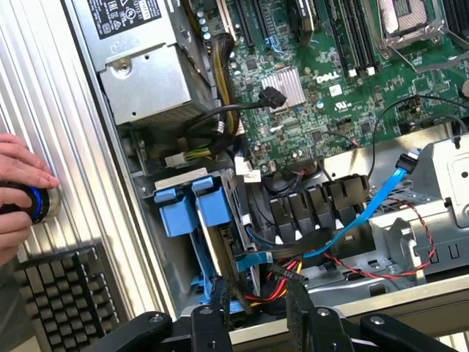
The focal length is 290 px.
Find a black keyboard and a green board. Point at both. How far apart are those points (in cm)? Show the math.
Black keyboard: pixel (67, 289), depth ≈ 38.8 cm
Green board: pixel (281, 137), depth ≈ 35.9 cm
Difference in the image plane ≈ 34.8 cm
Depth difference = 38.8 - 35.9 = 2.9 cm
Distance = √(difference in the image plane² + depth difference²) = √(34.8² + 2.9²) = 34.9 cm
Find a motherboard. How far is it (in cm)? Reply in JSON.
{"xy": [344, 59], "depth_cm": 33.7}
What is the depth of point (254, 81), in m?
0.356
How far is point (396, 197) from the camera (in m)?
0.321
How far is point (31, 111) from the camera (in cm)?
40.7
